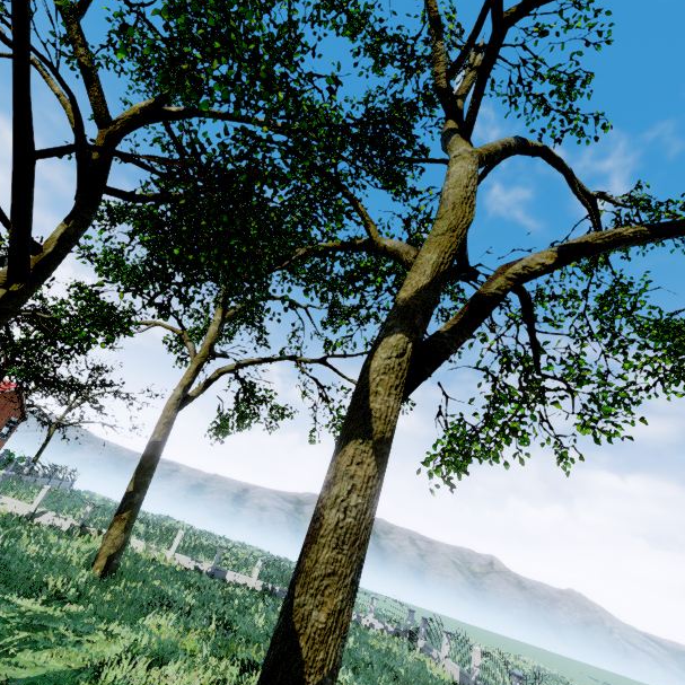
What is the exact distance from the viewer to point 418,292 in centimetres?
562

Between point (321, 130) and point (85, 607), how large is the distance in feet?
62.1

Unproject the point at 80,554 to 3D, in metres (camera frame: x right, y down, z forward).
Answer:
(-13.46, 10.89, 18.77)

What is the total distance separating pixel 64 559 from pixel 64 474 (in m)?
39.2

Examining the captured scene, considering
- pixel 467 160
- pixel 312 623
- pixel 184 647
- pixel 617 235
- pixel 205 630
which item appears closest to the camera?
pixel 312 623

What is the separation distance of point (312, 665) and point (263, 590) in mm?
27120

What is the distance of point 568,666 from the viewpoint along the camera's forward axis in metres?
50.6

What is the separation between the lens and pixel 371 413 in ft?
15.9

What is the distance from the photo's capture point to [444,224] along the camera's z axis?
245 inches

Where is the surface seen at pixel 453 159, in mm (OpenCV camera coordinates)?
(2306, -3812, 7450)

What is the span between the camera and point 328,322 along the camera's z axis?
40682mm

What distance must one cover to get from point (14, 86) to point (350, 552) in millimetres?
9821

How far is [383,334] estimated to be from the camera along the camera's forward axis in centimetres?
542

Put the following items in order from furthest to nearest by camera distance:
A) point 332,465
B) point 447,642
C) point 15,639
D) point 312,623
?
point 447,642
point 15,639
point 332,465
point 312,623

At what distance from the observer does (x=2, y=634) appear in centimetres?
1057

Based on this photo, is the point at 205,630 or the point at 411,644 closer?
the point at 205,630

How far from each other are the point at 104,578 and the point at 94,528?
968cm

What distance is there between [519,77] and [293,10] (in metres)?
8.47

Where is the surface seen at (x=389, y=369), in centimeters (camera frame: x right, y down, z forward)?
(67, 38, 511)

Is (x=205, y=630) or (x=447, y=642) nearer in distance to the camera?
(x=205, y=630)

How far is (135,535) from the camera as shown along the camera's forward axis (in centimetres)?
3121

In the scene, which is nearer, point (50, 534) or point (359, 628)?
point (50, 534)

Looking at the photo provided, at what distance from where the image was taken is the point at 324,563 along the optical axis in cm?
418
